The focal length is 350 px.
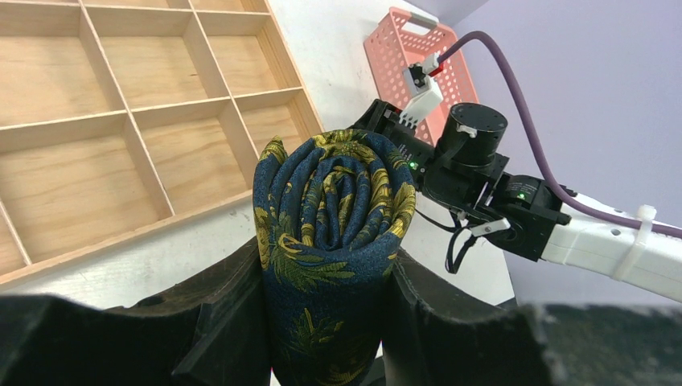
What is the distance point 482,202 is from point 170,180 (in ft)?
1.080

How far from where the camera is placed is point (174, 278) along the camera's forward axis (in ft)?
1.164

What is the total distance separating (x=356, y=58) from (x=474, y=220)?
1.328 ft

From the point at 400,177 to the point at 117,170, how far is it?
0.336 m

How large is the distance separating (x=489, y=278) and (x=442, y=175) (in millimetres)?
438

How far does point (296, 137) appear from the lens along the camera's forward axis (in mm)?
494

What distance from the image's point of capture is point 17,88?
12.35 inches

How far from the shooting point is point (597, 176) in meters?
0.685

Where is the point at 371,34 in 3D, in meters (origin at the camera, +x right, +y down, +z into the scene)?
(0.059, -0.298, 0.636)

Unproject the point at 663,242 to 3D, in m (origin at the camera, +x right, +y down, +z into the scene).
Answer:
(0.278, 0.039, 0.295)

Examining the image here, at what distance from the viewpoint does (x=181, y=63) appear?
1.365 ft

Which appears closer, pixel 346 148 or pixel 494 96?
pixel 346 148

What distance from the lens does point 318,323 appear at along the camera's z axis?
9.9 centimetres

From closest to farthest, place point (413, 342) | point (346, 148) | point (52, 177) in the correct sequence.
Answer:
point (413, 342) < point (346, 148) < point (52, 177)

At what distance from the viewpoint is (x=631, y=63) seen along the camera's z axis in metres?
0.641

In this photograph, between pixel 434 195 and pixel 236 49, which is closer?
pixel 434 195

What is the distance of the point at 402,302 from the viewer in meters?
0.085
